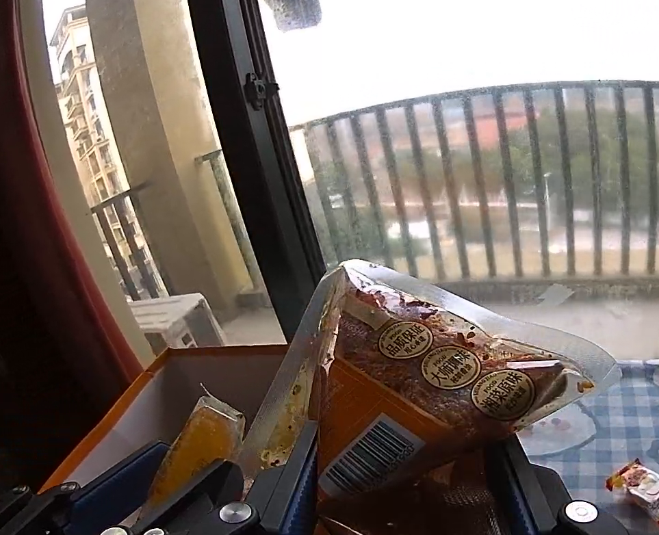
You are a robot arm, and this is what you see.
- closest to cam between the spot at <319, 209> and the spot at <241, 399>?
- The spot at <241, 399> is in front.
- How far into the scene is the spot at <305, 77>, counting from the camera?
- Its depth is about 0.620 m.
- how far the spot at <639, 102> from the spot at <305, 77>
- About 0.488 m apart.
- which one is more distant the spot at <470, 113> or the spot at <341, 124>
- It would be the spot at <341, 124>.
